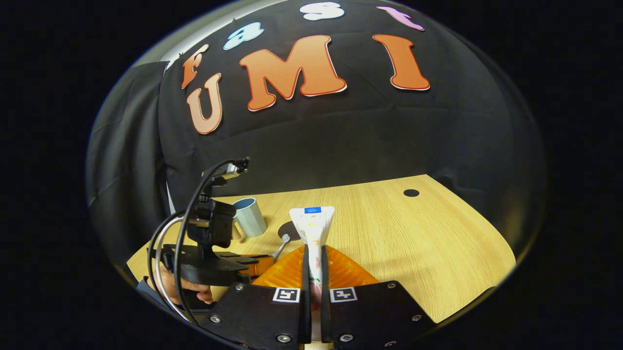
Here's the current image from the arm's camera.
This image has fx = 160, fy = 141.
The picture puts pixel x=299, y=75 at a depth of 0.381 meters.
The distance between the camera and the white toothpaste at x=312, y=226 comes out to 0.140 meters.
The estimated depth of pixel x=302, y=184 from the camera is 0.592 meters.
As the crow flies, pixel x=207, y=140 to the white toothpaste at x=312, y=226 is 0.716 meters.
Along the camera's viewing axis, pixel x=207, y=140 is 0.582 meters out.
